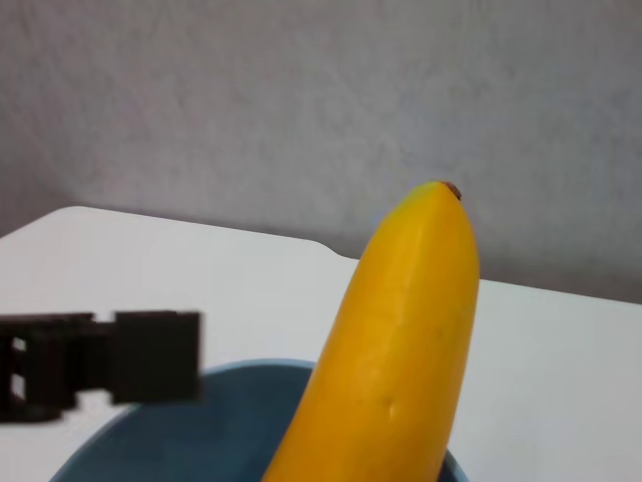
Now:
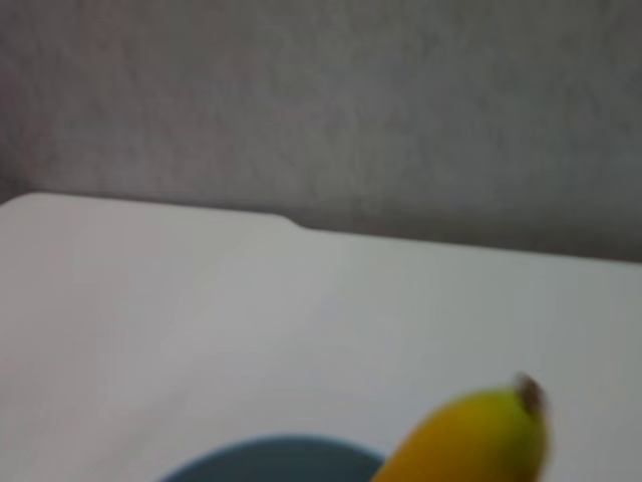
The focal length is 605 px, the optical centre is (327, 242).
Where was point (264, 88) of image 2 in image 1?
[307, 120]
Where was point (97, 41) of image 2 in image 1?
[146, 66]
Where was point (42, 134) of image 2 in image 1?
[85, 150]
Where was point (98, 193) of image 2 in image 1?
[137, 210]
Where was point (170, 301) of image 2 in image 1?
[210, 327]
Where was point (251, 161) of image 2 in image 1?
[290, 187]
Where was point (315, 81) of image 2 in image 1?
[359, 116]
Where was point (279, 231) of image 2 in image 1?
[315, 258]
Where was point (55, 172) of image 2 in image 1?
[95, 187]
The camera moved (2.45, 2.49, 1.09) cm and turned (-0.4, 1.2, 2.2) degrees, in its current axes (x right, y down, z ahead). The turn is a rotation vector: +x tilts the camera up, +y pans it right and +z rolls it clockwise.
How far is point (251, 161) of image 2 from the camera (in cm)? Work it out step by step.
Same point in image 1: (290, 187)
Lens distortion: small
Corrected for the turn = (290, 187) rotated by (0.4, -1.2, -2.2) degrees = (275, 184)
Disparity in x = 275 - 251 = 24 px
Pixels from centre = 275 - 327 = -52 px
Depth = (focal length * move right - pixels from centre * move ahead) / disparity = (605 * 2.45 - (-52) * 1.09) / 24 = (1482.25 - (-56.68)) / 24 = 1538.93 / 24 = 64.1 cm
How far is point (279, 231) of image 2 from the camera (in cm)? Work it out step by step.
Same point in image 1: (315, 258)
Lens distortion: small
Corrected for the turn = (315, 258) rotated by (0.4, -1.2, -2.2) degrees = (303, 254)
Disparity in x = 303 - 279 = 24 px
Pixels from centre = 303 - 327 = -24 px
Depth = (focal length * move right - pixels from centre * move ahead) / disparity = (605 * 2.45 - (-24) * 1.09) / 24 = (1482.25 - (-26.16)) / 24 = 1508.41 / 24 = 62.9 cm
